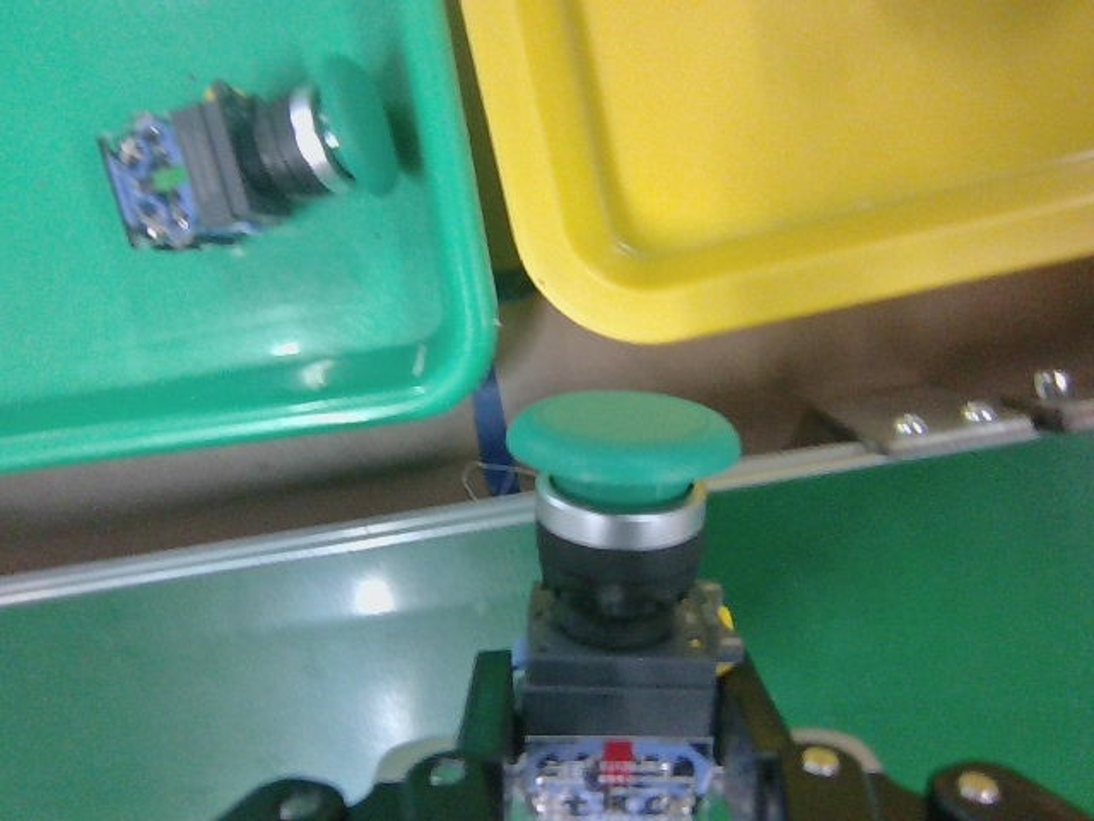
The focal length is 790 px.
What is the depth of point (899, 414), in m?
0.188
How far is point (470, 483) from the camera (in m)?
0.259
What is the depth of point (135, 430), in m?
0.248
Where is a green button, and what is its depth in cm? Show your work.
Position in the image: (612, 448)
Edges: (511, 450), (739, 450)
Size in pixels = 739 - 511 = 228 px
Physical size: about 3.8 cm
Distance from the camera = focal length * physical size / size in pixels = 790 * 3.8 / 228 = 13.2 cm
